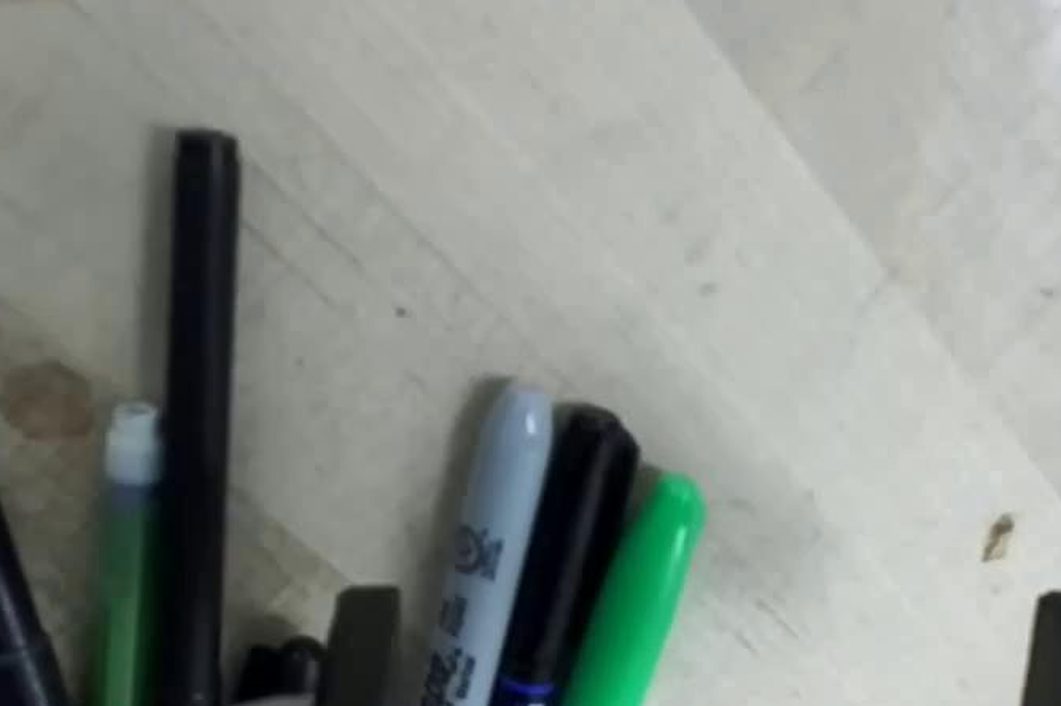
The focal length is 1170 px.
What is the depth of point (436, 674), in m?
0.183
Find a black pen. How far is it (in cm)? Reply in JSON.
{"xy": [199, 415], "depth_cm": 15.9}
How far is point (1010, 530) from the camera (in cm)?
19.8
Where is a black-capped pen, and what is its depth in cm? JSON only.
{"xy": [565, 543], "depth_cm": 17.6}
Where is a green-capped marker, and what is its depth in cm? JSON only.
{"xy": [632, 612], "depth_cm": 17.9}
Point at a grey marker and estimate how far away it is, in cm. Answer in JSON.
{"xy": [479, 579], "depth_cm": 17.6}
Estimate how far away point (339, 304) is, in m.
0.163
